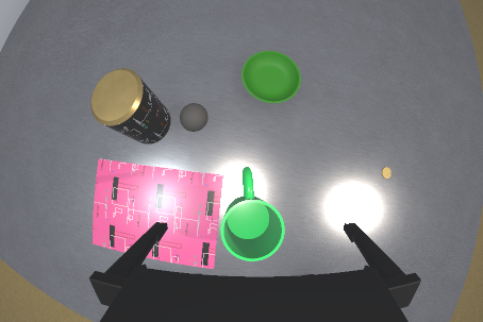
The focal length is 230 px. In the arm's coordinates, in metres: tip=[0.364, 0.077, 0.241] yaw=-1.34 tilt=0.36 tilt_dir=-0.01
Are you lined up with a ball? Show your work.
Ball: at (194, 117)
Spot straight below the gripper: (243, 202)
Gap right in the picture ~ -0.066 m
Gap up in the picture ~ 0.111 m
Picture right, in the arm's axes = (cos(yaw), sin(yaw)) = (cos(-1.34), sin(-1.34)) = (0.229, -0.973)
Picture up, in the arm's axes = (-sin(yaw), cos(yaw)) = (0.973, 0.229)
Move = gap right * picture right + gap up * picture up = -0.066 * (0.229, -0.973) + 0.111 * (0.973, 0.229) = (0.093, 0.090) m
New position = tip + move = (0.364, 0.077) + (0.093, 0.090) = (0.457, 0.167) m
Length of the move = sqrt(0.093**2 + 0.090**2) = 0.129 m
Lined up (within 0.02 m)? 0.129 >= 0.02, so no
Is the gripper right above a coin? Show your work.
Coin: at (386, 172)
Spot straight below the gripper: (243, 202)
Gap right in the picture ~ 0.237 m
Gap up in the picture ~ 0.041 m
Picture right, in the arm's axes = (cos(yaw), sin(yaw)) = (cos(-1.34), sin(-1.34)) = (0.229, -0.973)
Picture up, in the arm's axes = (-sin(yaw), cos(yaw)) = (0.973, 0.229)
Move = gap right * picture right + gap up * picture up = 0.237 * (0.229, -0.973) + 0.041 * (0.973, 0.229) = (0.094, -0.221) m
New position = tip + move = (0.364, 0.077) + (0.094, -0.221) = (0.458, -0.144) m
Length of the move = sqrt(0.094**2 + (-0.221)**2) = 0.240 m
Lined up (within 0.02 m)? 0.240 >= 0.02, so no
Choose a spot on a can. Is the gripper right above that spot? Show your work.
Can: at (130, 106)
Spot straight below the gripper: (243, 202)
Gap right in the picture ~ -0.119 m
Gap up in the picture ~ 0.099 m
Picture right, in the arm's axes = (cos(yaw), sin(yaw)) = (cos(-1.34), sin(-1.34)) = (0.229, -0.973)
Picture up, in the arm's axes = (-sin(yaw), cos(yaw)) = (0.973, 0.229)
Move = gap right * picture right + gap up * picture up = -0.119 * (0.229, -0.973) + 0.099 * (0.973, 0.229) = (0.069, 0.138) m
New position = tip + move = (0.364, 0.077) + (0.069, 0.138) = (0.433, 0.215) m
Length of the move = sqrt(0.069**2 + 0.138**2) = 0.154 m
Lined up (within 0.02 m)? 0.154 >= 0.02, so no
